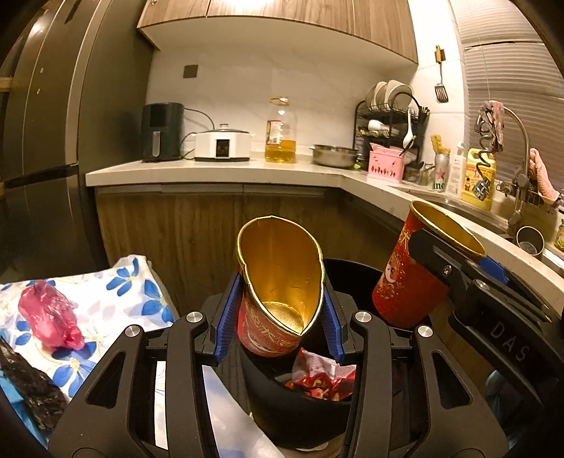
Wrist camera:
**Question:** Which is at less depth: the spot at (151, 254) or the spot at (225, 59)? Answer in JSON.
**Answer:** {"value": "spot at (151, 254)"}

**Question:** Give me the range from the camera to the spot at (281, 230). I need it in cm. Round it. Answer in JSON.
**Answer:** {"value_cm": 15}

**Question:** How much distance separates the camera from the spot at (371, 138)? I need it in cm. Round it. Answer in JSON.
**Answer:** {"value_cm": 111}

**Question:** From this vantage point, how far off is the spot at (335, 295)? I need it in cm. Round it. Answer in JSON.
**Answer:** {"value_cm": 9}

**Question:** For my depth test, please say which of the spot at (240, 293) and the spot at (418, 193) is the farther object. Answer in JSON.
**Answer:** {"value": "spot at (418, 193)"}

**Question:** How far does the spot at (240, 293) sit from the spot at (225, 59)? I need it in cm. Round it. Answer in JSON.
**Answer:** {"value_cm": 136}

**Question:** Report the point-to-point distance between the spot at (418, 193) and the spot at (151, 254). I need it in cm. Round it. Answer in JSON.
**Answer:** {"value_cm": 104}

